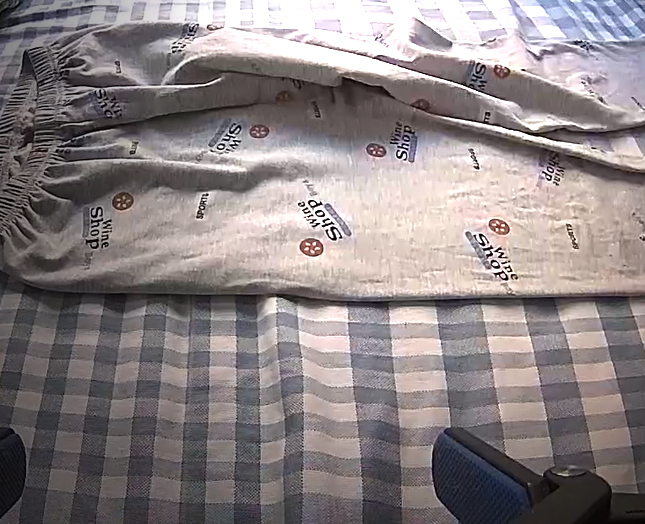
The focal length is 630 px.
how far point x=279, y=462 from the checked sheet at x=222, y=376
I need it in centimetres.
6.8 centimeters
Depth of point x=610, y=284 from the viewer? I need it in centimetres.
44.4 centimeters
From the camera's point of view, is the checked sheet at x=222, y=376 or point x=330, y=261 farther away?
point x=330, y=261
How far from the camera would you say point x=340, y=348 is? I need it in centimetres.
39.2 centimeters
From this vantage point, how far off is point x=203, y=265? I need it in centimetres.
41.4 centimeters
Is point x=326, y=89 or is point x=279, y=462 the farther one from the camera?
point x=326, y=89
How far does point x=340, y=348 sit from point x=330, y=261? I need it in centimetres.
6.7 centimeters
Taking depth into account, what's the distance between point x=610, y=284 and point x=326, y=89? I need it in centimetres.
29.4 centimeters
